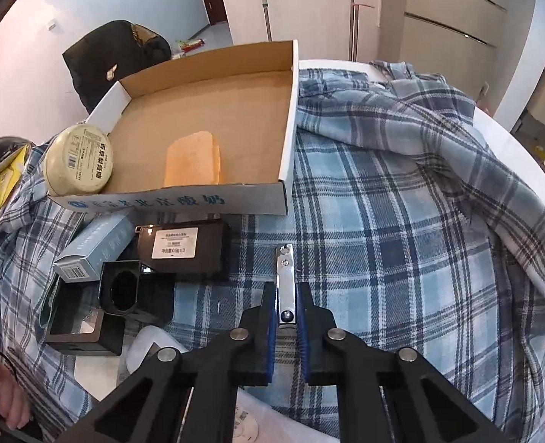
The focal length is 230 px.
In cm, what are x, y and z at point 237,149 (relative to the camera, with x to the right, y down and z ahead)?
(-2.8, -5.8, 18.1)

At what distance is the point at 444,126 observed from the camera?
137 mm

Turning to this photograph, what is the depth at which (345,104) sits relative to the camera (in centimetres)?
17.1

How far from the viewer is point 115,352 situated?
93 millimetres

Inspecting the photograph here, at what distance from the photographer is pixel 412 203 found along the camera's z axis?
144 millimetres

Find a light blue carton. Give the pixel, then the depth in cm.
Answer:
(94, 248), 11.0 cm

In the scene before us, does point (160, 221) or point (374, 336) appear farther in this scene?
point (160, 221)

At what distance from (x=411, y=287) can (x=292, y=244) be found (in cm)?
7.9

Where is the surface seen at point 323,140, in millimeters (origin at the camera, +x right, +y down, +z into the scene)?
(42, -67, 182)

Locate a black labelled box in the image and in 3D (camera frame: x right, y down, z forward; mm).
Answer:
(183, 250), at (-53, 17, 131)

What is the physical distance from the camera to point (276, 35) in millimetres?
1140

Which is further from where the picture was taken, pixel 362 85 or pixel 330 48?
pixel 330 48

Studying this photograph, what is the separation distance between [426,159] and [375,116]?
4.9 cm

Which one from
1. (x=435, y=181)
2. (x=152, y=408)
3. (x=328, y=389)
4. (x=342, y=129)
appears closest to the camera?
(x=152, y=408)

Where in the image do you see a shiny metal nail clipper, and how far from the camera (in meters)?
(285, 279), 0.127 meters

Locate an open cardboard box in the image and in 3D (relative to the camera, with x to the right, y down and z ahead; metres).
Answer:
[289,126], at (0.010, -0.056, 0.131)

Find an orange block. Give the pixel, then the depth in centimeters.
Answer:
[194, 159], 15.9 centimeters

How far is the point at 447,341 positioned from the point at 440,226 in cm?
7.9

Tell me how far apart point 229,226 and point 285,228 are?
37 millimetres

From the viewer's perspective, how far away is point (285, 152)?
4.84 inches

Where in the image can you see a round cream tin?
[80, 160]

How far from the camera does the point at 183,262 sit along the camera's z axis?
0.128 m

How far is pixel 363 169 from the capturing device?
16.4 cm
